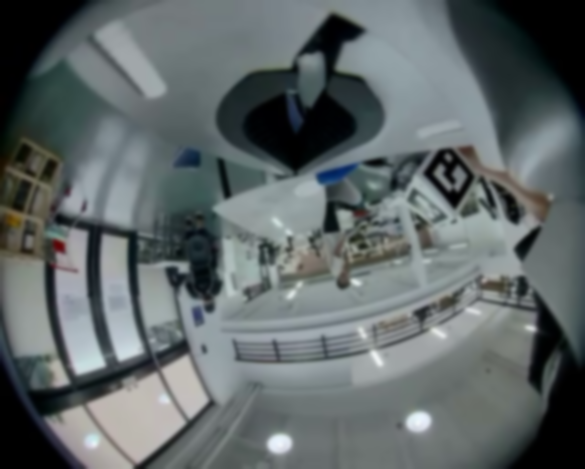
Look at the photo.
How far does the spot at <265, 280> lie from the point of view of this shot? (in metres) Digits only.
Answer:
6.0
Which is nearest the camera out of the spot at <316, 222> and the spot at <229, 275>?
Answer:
spot at <316, 222>
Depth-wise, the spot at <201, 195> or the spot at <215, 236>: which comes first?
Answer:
spot at <201, 195>
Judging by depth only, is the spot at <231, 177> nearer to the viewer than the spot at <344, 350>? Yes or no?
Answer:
Yes
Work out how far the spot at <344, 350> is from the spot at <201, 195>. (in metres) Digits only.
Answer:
4.6
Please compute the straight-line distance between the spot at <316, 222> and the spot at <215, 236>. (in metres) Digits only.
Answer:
3.2
